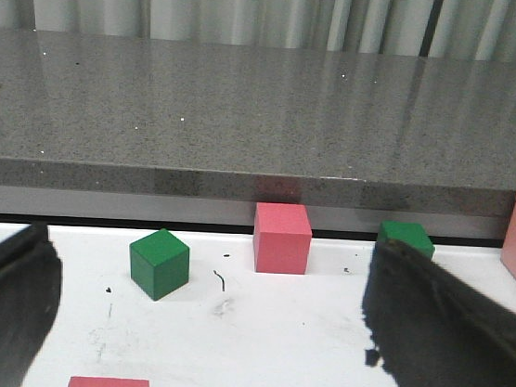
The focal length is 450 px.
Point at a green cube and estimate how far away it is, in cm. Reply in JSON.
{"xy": [158, 264], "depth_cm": 47.9}
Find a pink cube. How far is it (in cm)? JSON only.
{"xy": [283, 238], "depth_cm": 52.3}
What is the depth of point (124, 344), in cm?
44.8
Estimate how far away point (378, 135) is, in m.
0.695
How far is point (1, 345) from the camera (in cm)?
7.8
